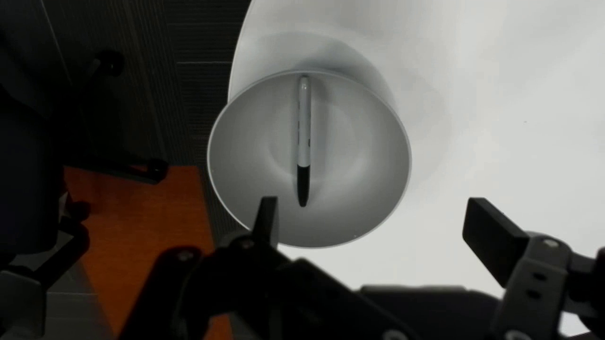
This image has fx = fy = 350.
For the grey bowl, the width is 172 mm.
The pen is at a depth of 317 mm.
Between the round white table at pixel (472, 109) and the grey bowl at pixel (368, 199), the distance is 129 mm.
